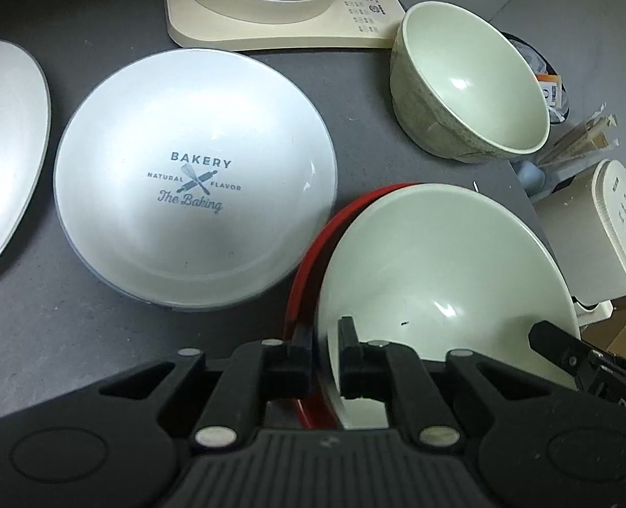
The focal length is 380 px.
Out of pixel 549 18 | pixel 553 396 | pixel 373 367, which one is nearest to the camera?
pixel 553 396

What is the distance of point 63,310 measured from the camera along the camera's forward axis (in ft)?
0.635

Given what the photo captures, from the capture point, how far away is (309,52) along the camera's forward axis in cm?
29.3

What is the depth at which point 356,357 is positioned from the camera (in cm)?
10.7

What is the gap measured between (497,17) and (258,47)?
764 mm

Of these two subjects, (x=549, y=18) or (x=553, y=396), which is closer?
(x=553, y=396)

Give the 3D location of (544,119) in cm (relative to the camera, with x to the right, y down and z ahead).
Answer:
(18.7, -10.9, 26.2)

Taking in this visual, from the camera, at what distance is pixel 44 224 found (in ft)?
0.657

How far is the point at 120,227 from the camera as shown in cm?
20.5

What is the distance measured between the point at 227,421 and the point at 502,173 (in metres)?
0.342

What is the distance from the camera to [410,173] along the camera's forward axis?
294 millimetres

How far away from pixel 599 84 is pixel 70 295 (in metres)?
0.920

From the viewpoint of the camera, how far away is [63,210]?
177 millimetres

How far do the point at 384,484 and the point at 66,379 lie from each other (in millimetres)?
207

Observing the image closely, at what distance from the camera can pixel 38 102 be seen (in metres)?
0.182

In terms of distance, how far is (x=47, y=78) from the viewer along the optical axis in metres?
0.218

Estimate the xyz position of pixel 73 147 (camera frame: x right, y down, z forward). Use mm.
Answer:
(-140, -61, 189)

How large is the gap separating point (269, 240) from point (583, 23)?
0.810 metres

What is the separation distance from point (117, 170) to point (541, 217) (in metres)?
0.536

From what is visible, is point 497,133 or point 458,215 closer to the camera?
point 458,215

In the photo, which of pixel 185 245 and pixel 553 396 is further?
pixel 185 245

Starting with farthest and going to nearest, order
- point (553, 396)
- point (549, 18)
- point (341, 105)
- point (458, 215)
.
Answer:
point (549, 18), point (341, 105), point (458, 215), point (553, 396)

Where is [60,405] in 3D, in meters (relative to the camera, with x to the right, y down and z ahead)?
(-0.052, 0.031, 0.063)
